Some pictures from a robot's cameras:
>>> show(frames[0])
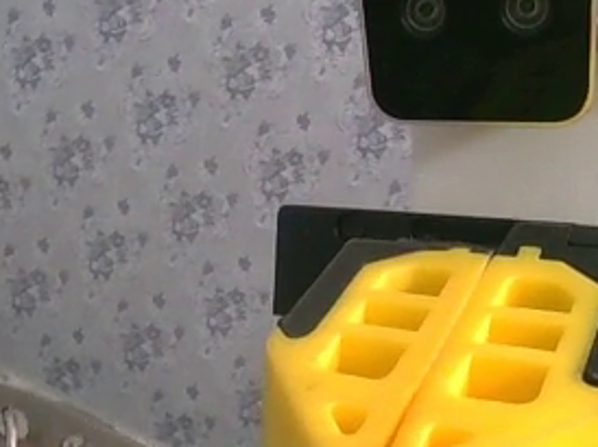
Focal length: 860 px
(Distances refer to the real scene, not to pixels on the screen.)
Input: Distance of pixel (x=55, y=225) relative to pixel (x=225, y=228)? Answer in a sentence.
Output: A string stretched from pixel (x=225, y=228) to pixel (x=55, y=225) would measure 15.7 centimetres.
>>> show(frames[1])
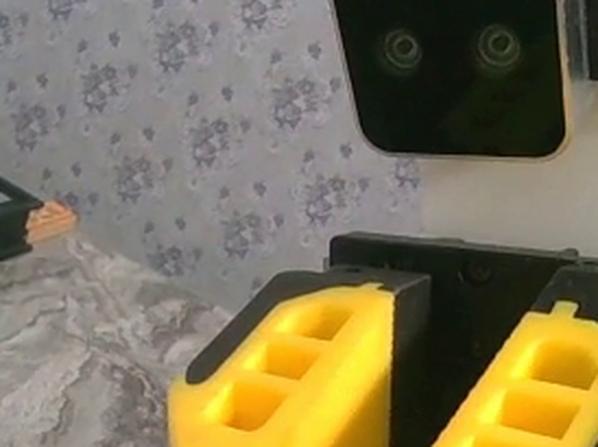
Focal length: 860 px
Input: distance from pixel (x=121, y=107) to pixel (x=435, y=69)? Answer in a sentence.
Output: The direct distance between pixel (x=121, y=107) and pixel (x=435, y=69) works out to 67.0 centimetres.
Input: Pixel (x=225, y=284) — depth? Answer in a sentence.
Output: The z-distance from the camera to pixel (x=225, y=284) is 80.0 centimetres.
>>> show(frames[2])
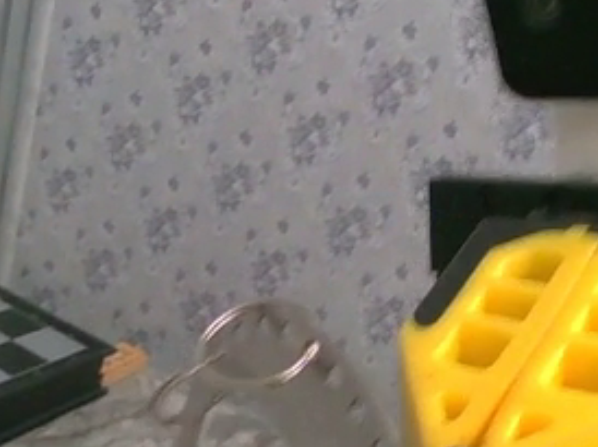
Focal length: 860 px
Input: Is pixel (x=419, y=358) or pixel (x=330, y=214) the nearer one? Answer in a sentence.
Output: In the comparison between pixel (x=419, y=358) and pixel (x=330, y=214), the closer to the camera is pixel (x=419, y=358).
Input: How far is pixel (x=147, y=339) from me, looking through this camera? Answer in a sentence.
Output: From where the picture was taken, pixel (x=147, y=339) is about 85.7 centimetres away.
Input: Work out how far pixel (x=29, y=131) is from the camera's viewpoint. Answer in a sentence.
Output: The depth at pixel (x=29, y=131) is 86.1 centimetres.
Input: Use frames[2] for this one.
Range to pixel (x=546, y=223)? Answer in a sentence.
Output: Judging by eye, pixel (x=546, y=223) is 17.2 centimetres from the camera.
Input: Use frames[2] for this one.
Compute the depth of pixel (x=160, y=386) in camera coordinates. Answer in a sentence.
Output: Pixel (x=160, y=386) is at a depth of 69.6 centimetres.
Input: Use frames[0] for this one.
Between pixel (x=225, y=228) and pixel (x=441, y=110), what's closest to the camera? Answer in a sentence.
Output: Of pixel (x=225, y=228) and pixel (x=441, y=110), the camera is closer to pixel (x=441, y=110).
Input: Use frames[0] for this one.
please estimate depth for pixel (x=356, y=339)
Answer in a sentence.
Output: The distance from the camera to pixel (x=356, y=339) is 12.1 centimetres.
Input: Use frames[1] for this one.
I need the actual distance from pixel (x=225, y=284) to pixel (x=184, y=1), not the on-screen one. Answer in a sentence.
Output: Between pixel (x=225, y=284) and pixel (x=184, y=1), the distance is 25.3 centimetres.
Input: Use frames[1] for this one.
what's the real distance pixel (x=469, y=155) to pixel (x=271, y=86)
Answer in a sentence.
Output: distance from pixel (x=469, y=155) to pixel (x=271, y=86) is roughly 59.6 centimetres
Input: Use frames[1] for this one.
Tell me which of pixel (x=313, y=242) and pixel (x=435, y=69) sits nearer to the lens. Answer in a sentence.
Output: The nearer to the camera, of pixel (x=313, y=242) and pixel (x=435, y=69), is pixel (x=435, y=69).
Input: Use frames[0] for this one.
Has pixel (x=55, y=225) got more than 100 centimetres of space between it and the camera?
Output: no
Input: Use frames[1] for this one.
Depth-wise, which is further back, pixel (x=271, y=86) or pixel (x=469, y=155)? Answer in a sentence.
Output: Of the two, pixel (x=271, y=86) and pixel (x=469, y=155), the farther is pixel (x=271, y=86).
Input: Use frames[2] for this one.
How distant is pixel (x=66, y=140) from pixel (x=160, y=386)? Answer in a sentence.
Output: Measured in 3D, the distance from pixel (x=160, y=386) to pixel (x=66, y=140) is 28.8 centimetres.
